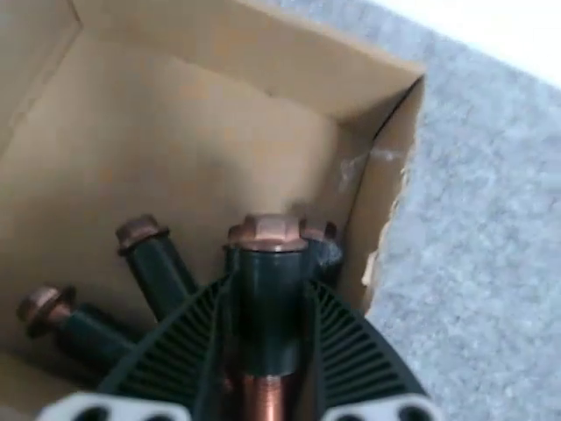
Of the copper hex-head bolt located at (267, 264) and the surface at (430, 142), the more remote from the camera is the surface at (430, 142).
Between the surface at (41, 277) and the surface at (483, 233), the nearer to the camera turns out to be the surface at (41, 277).
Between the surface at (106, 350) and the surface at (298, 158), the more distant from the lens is the surface at (298, 158).
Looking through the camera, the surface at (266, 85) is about 184 mm away.
